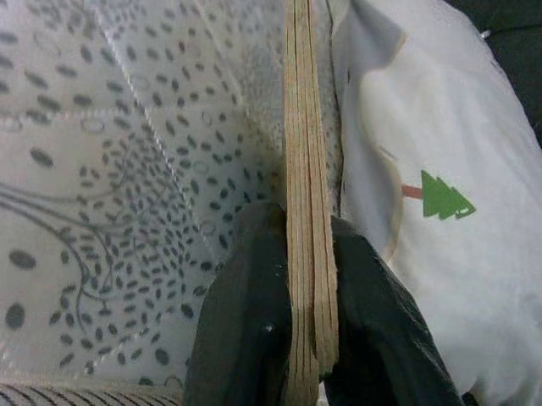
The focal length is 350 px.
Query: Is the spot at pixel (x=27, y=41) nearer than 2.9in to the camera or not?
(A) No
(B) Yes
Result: A
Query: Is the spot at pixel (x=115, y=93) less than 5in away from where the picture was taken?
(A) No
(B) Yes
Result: A
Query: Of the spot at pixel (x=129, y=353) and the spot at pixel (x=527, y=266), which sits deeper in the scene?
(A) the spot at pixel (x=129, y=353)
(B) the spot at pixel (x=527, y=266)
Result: B
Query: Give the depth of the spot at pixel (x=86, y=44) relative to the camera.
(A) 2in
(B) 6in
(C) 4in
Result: B
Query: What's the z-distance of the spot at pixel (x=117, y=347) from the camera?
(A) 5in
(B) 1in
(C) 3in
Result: A
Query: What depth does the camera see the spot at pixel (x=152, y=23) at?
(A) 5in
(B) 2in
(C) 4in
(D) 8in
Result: D
